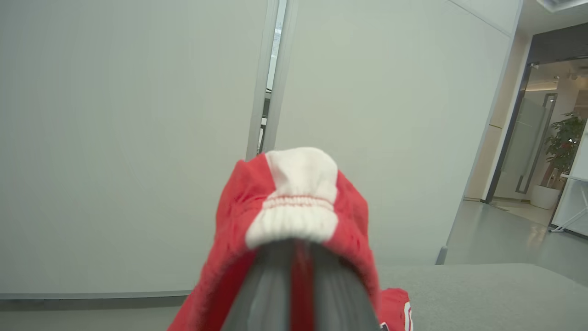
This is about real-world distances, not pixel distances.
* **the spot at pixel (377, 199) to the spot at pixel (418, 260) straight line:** 436 millimetres
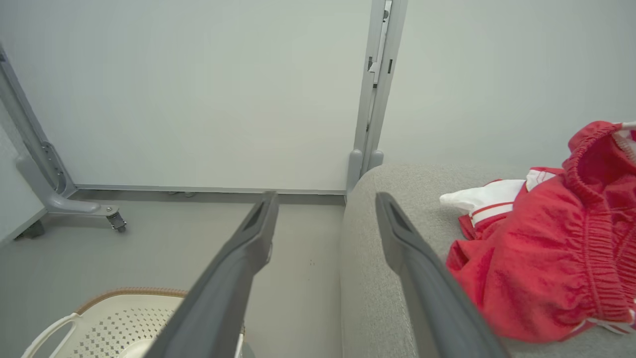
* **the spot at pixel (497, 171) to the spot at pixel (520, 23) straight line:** 454 millimetres
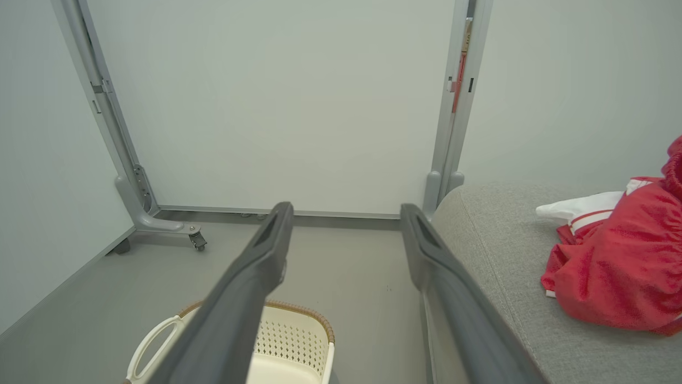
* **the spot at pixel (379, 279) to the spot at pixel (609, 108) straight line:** 753 millimetres
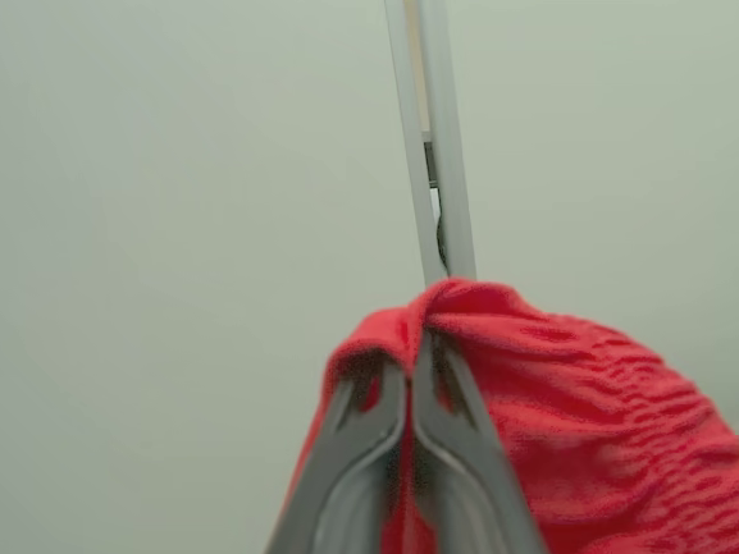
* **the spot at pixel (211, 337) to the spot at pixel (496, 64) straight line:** 533 millimetres
